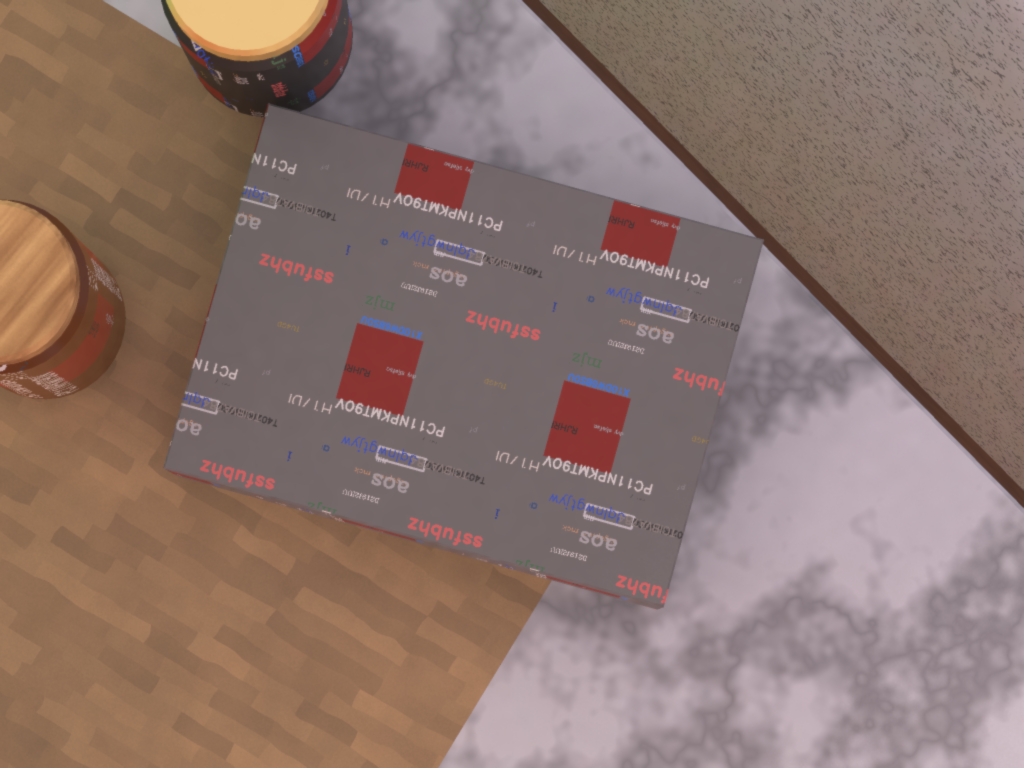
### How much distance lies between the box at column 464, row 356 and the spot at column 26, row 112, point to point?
0.23 m.

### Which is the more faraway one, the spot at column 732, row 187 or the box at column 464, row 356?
The spot at column 732, row 187.

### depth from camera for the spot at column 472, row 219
1.34 m.

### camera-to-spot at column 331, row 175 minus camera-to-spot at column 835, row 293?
-0.81 m.

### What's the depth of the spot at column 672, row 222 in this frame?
1.34 m.

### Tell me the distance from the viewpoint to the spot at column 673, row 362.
1.33 m.

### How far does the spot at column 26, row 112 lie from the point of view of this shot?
1.40 m.

